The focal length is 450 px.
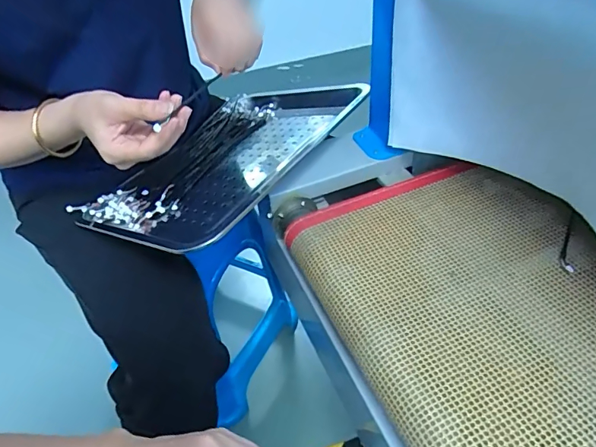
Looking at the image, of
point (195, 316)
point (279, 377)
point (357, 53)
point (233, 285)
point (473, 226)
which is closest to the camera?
point (473, 226)

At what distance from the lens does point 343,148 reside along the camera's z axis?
25.15 inches

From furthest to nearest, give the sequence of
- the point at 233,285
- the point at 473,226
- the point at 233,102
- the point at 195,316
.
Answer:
the point at 233,285 → the point at 233,102 → the point at 195,316 → the point at 473,226

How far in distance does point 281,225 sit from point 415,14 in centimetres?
29.9

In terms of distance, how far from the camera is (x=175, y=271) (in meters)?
0.613

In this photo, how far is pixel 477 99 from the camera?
1.670 feet

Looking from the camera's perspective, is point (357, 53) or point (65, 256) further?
point (357, 53)

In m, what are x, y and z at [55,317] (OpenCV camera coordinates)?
(-1.027, 0.397, 1.890)

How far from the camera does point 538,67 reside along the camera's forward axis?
0.415 metres

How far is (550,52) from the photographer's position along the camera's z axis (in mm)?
390

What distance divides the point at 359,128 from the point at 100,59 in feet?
1.190

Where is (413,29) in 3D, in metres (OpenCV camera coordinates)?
(0.136, -0.227, 0.523)

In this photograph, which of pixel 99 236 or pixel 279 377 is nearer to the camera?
pixel 99 236

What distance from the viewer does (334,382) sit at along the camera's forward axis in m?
0.990

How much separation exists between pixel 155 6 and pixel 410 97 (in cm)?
36.9

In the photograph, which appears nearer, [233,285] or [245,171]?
[245,171]

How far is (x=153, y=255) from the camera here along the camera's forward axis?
2.032ft

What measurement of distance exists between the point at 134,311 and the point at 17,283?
5.365 ft

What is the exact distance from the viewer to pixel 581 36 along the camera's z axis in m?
0.347

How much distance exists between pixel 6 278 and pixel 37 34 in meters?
1.652

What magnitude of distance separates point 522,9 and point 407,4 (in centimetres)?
17.0

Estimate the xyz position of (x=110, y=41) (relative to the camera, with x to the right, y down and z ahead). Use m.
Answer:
(-0.247, -0.240, 0.590)

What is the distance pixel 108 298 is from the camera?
0.564m
